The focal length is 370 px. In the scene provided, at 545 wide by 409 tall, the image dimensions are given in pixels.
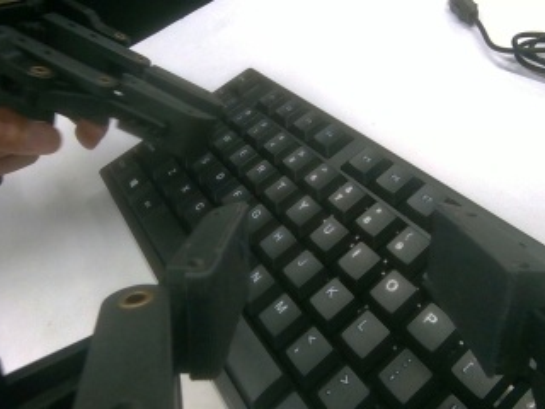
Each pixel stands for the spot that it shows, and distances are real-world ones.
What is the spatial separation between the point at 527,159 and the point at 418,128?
6.1 centimetres

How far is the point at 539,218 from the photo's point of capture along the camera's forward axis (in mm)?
159

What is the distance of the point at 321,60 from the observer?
0.943ft

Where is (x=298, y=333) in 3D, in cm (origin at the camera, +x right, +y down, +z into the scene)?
(1.1, 5.0, 14.3)

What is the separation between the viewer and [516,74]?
218 millimetres

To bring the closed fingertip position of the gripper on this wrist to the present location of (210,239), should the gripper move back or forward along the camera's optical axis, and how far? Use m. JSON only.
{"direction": "back", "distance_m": 0.029}

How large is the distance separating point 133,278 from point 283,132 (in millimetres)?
116

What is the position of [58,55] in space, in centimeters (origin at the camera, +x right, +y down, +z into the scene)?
(-9.0, -6.4, 16.5)

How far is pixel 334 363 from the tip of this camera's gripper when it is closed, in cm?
5.4

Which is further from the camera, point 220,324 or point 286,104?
point 286,104

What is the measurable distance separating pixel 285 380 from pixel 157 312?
85mm

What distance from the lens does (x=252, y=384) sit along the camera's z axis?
13.6 cm

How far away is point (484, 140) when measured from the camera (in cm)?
19.5

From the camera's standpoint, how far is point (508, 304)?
0.210 ft

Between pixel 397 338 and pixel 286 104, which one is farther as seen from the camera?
pixel 286 104

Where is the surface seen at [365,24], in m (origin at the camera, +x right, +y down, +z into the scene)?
(0.078, -0.151, 0.303)

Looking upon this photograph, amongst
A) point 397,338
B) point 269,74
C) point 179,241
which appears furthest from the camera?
point 269,74

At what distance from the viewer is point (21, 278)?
234 mm

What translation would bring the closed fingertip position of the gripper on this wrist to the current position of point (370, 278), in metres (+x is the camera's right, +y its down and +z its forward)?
(0.020, 0.023, 0.035)

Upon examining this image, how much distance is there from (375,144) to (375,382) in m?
0.114

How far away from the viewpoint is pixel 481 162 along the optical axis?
0.187 metres

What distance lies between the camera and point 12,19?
0.176m

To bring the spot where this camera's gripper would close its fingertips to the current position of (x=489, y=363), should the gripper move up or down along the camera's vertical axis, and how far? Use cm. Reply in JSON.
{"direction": "down", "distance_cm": 2.5}

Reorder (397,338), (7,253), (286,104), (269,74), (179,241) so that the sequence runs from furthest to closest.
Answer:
1. (269,74)
2. (7,253)
3. (286,104)
4. (179,241)
5. (397,338)

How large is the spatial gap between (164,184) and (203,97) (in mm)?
57

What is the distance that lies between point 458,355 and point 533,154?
12.3 centimetres

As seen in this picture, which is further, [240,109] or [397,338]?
[240,109]
